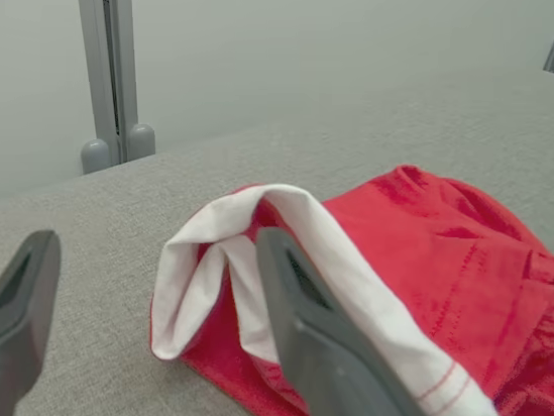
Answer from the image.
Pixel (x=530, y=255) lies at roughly 19.6 centimeters from the camera.
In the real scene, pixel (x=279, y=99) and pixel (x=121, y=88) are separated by 26.5 centimeters, point to point.
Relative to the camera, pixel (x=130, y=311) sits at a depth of 24.1 centimeters.
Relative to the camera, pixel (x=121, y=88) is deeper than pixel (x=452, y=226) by 38.6 centimeters.
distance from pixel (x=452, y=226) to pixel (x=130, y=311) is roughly 14.8 centimeters
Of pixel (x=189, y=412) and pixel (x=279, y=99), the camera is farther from pixel (x=279, y=99).
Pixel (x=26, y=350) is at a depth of 7.3 centimeters.
